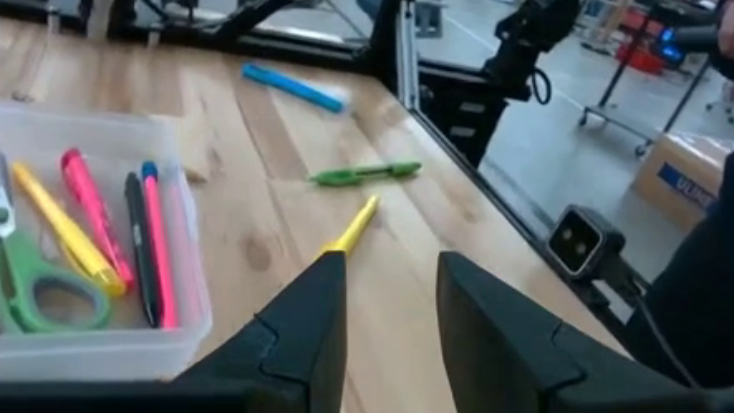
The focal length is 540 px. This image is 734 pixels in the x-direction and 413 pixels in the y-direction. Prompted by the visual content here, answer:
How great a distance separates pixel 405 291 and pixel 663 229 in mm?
3075

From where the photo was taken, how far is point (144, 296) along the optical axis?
29.0 cm

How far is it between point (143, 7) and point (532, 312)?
68.4cm

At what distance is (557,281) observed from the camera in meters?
0.45

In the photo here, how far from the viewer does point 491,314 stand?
0.255 feet

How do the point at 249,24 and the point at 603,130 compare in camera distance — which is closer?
the point at 249,24

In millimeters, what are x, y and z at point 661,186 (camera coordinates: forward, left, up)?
(3225, -1751, 121)

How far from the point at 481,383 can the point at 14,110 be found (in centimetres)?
38.4

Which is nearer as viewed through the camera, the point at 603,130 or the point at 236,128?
the point at 236,128

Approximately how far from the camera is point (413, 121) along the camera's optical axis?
663mm

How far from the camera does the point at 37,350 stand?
21.3cm

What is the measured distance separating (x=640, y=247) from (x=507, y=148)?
3.275 ft

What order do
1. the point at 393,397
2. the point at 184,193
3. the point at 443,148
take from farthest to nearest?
1. the point at 443,148
2. the point at 184,193
3. the point at 393,397

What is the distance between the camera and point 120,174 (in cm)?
38.4

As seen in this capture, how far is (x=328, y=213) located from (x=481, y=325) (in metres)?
0.36

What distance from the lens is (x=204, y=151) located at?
1.500 ft

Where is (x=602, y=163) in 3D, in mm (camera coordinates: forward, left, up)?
(3635, -1577, 292)

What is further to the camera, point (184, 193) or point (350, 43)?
point (350, 43)

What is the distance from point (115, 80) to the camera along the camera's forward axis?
0.52m

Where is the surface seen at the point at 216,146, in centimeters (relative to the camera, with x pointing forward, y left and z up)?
(46.8, 13.4, 5.3)

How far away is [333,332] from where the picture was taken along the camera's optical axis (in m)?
0.08

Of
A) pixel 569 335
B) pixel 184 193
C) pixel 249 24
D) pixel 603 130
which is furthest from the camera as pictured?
pixel 603 130

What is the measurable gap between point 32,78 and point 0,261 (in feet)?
0.91
